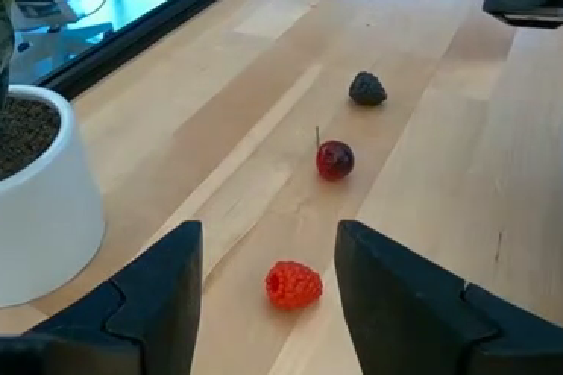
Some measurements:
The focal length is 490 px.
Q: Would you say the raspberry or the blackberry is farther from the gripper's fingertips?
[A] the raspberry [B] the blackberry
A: B
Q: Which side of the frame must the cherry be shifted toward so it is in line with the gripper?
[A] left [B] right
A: A
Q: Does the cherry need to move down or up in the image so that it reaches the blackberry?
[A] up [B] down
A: A
